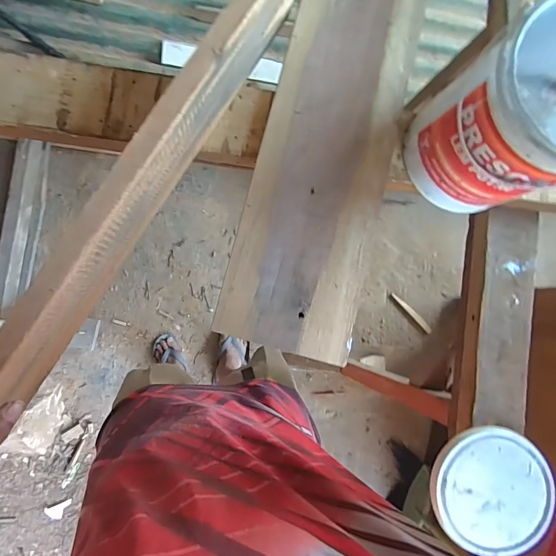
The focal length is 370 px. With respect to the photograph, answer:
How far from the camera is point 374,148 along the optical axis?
524mm

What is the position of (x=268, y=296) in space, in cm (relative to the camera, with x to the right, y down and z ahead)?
(-1.6, 2.4, 47.7)

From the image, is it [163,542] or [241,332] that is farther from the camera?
[241,332]

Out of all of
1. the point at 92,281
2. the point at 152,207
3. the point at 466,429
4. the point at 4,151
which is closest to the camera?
the point at 92,281

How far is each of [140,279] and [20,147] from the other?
599 millimetres

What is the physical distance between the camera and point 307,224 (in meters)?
0.499

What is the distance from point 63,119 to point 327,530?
0.560 meters

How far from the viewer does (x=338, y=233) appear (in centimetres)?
50.3

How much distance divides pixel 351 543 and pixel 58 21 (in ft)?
4.863

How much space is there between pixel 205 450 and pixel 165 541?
0.152 meters

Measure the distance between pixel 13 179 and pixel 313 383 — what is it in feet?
4.257

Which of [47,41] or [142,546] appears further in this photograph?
[47,41]

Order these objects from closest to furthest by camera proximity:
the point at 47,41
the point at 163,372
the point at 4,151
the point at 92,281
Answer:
the point at 92,281 < the point at 163,372 < the point at 47,41 < the point at 4,151

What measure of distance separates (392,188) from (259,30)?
0.916 feet

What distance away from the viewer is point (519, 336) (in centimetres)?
61.8

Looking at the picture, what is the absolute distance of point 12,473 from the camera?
111.9 centimetres

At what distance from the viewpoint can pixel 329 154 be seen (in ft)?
1.669

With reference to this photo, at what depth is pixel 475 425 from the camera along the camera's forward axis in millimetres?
591

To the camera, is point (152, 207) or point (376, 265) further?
point (376, 265)

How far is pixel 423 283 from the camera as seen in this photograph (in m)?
1.512

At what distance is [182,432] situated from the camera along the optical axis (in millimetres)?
427

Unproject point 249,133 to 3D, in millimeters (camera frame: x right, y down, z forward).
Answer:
(-44, -206, 520)

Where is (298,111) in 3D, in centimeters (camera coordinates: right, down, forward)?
(2.4, -22.8, 50.8)
